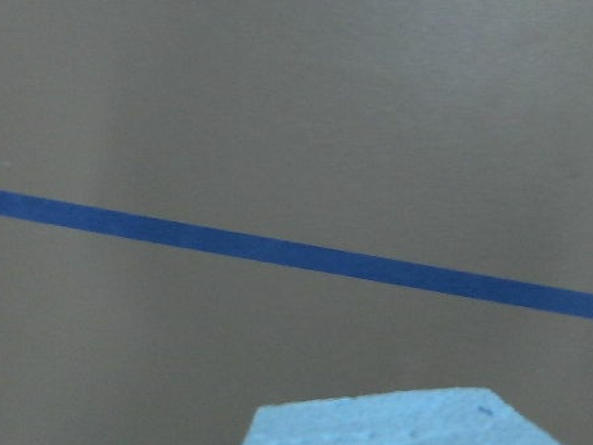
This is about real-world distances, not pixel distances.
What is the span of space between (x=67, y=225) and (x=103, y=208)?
0.051 feet

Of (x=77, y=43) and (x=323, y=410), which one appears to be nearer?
(x=323, y=410)

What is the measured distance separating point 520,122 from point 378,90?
0.058m

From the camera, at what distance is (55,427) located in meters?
0.237

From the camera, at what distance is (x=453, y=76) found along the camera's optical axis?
23.4 centimetres

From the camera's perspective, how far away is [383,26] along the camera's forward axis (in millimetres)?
237

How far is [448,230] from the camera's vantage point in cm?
23.2

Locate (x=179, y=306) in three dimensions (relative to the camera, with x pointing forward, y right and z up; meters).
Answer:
(0.237, -0.046, -0.033)

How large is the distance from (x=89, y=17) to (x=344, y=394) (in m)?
0.182

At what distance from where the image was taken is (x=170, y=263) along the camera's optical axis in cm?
23.8

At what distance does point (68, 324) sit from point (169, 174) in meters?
0.071

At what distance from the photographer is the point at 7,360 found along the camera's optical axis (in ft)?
0.788

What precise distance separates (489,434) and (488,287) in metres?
0.114

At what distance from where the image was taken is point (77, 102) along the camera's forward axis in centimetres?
24.3

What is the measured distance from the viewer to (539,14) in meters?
0.233

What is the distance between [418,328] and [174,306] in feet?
0.316

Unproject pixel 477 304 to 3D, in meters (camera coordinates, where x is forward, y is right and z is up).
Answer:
(0.229, 0.071, -0.032)

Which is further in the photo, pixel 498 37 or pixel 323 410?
pixel 498 37

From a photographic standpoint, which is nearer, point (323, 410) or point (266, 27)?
point (323, 410)

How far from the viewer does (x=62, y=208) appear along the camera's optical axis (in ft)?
0.792

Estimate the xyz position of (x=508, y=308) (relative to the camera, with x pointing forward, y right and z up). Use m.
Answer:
(0.228, 0.083, -0.034)
